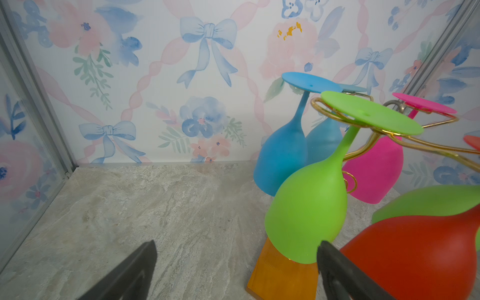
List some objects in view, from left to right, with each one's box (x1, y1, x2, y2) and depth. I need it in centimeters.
- blue plastic wine glass: [254, 72, 342, 196]; 24.7 cm
- green plastic wine glass: [265, 92, 423, 264]; 17.3 cm
- blue plastic wine glass: [306, 84, 367, 165]; 31.9 cm
- pink plastic wine glass: [343, 93, 457, 204]; 28.5 cm

